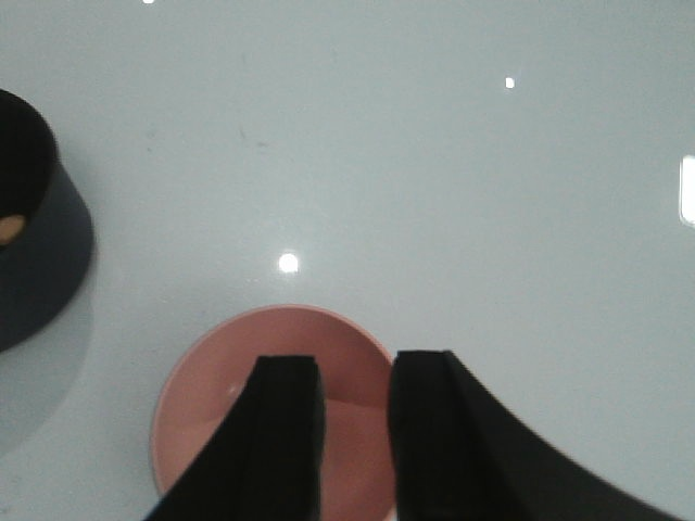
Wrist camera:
Estimate the distance from the camera to point (x=171, y=147). Report lengths in millimeters. A rough figure will do. Use a full sentence. Answer: From the lens, point (x=171, y=147) is about 461 millimeters away.
Does point (x=427, y=145) lie beyond 300 millimeters of the camera? (Y/N) Answer: Y
Point to the pink bowl, then give the depth in millimeters. Answer: (x=214, y=397), 315 millimeters
